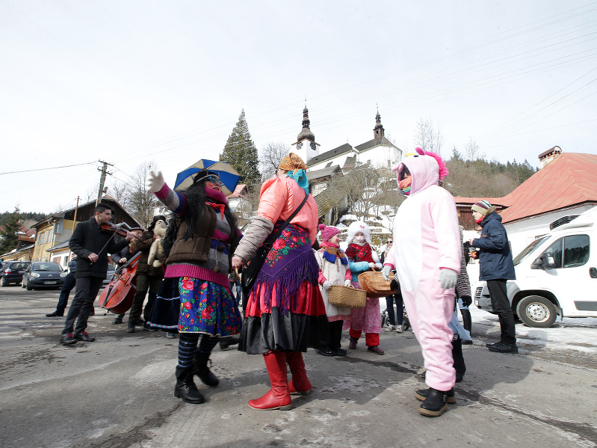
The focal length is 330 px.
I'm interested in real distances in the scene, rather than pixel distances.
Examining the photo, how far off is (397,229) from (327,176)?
49.0m

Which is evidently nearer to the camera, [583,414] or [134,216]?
[583,414]

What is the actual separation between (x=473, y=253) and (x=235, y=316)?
4354mm

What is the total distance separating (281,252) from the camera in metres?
2.52

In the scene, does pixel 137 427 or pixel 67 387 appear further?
pixel 67 387

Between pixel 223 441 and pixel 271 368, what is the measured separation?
1.98ft

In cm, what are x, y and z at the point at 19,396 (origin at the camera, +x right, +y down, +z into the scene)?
(-212, 130, 248)

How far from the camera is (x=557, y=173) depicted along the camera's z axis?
21574 mm

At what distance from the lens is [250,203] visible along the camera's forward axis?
36.7 meters

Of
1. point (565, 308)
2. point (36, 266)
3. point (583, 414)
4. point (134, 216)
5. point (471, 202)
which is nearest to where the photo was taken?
point (583, 414)

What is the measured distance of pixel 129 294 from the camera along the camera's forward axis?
5.99 m

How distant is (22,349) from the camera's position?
13.2 ft

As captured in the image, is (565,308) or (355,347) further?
(565,308)

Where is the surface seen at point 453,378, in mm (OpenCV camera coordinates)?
(1055, 1051, 2284)

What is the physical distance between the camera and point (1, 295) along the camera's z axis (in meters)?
13.9

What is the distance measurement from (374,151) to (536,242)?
6886 centimetres

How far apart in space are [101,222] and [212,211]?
126 inches

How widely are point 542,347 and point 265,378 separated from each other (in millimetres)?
4424

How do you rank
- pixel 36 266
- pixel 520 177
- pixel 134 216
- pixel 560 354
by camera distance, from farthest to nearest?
1. pixel 520 177
2. pixel 134 216
3. pixel 36 266
4. pixel 560 354

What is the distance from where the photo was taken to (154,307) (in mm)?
2628

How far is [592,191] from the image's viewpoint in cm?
1775

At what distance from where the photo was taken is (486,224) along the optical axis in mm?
4779

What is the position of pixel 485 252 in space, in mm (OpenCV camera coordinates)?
(2660, 403, 4799)
